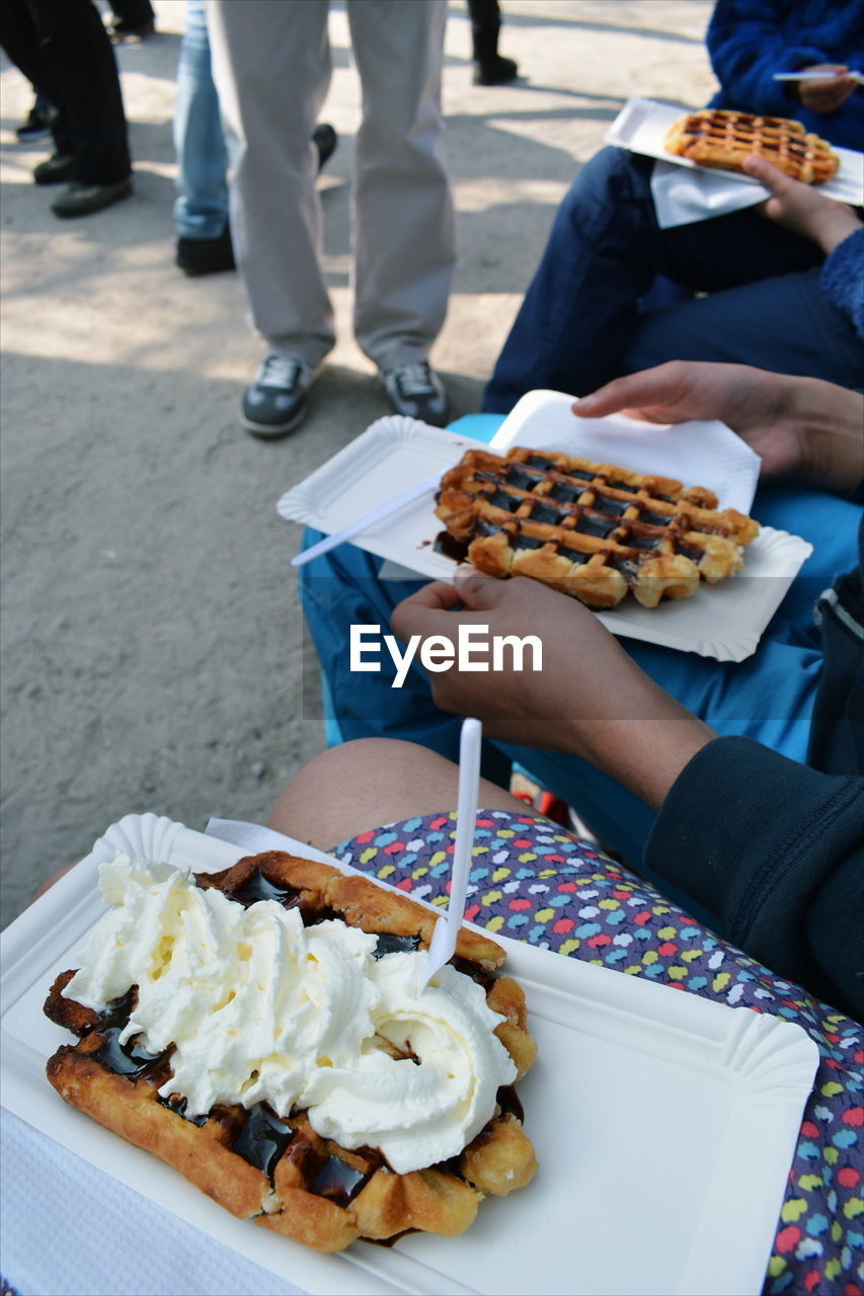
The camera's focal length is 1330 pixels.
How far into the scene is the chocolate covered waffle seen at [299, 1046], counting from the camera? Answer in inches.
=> 15.2 inches.
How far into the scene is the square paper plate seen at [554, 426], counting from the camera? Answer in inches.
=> 27.5 inches.
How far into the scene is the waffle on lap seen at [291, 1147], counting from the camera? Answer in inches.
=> 15.0 inches.
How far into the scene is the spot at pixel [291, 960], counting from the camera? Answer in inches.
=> 15.8 inches.
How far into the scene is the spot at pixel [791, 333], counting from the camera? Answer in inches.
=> 30.8 inches.
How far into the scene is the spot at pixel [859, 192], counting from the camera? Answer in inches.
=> 32.4 inches.
